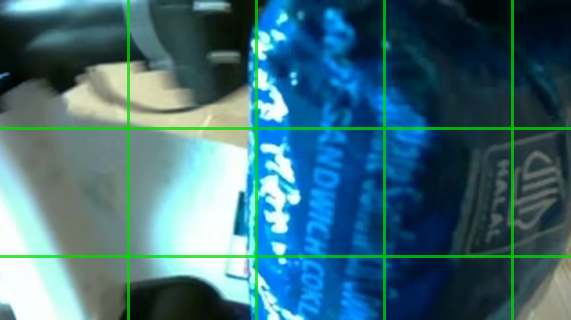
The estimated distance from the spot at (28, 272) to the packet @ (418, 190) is 0.389 metres.
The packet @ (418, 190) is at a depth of 0.055 metres.
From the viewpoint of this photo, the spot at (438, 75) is 0.055 metres away.
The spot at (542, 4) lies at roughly 0.069 metres from the camera.
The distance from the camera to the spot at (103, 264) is 0.421 metres.
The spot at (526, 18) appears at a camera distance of 0.067 metres.
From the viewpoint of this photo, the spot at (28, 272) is 0.395 metres away.
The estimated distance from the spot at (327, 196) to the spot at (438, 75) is 0.016 metres.
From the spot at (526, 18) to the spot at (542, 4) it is 0.004 metres.
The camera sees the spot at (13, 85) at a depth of 0.357 metres.
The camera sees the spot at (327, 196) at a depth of 0.059 metres.
